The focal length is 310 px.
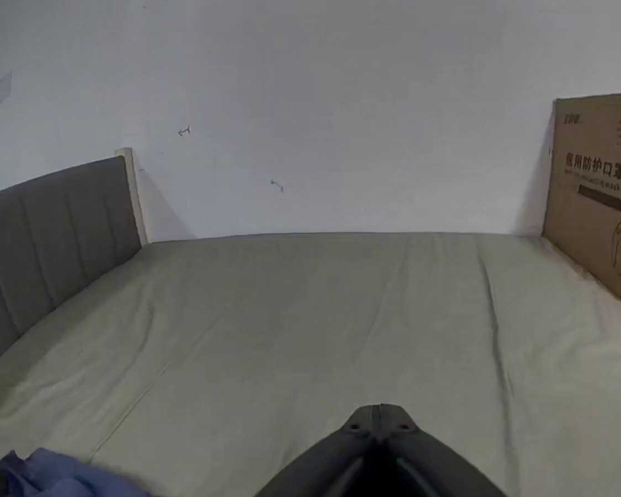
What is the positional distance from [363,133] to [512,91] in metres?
0.51

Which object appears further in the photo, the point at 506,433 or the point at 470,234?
the point at 470,234

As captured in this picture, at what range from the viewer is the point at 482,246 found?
0.81 meters

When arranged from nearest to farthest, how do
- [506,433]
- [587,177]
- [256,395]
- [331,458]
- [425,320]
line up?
[331,458]
[506,433]
[256,395]
[425,320]
[587,177]

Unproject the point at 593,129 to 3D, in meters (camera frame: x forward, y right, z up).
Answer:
(0.572, 0.736, 0.357)

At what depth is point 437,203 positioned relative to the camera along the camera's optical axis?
3.128 feet

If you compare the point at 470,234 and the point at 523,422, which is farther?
the point at 470,234

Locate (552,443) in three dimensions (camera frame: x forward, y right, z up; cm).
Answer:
(22.4, 25.7, -21.5)

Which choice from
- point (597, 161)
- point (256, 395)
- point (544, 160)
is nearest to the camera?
point (256, 395)

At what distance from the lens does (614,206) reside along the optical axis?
50.3 cm

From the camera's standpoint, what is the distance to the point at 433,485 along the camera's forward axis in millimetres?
56

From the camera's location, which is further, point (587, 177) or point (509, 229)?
point (509, 229)

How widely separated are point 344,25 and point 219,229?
31.43 inches

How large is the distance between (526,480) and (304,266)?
644 mm

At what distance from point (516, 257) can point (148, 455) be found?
898 mm

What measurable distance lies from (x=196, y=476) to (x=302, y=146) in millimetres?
910

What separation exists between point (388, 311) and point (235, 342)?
273mm

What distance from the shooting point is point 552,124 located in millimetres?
779

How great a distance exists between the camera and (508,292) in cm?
54.9

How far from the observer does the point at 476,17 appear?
721 millimetres

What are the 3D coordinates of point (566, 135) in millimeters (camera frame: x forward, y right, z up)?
(712, 768, 384)

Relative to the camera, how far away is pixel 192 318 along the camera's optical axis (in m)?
0.59

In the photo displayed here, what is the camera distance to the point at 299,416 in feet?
1.12
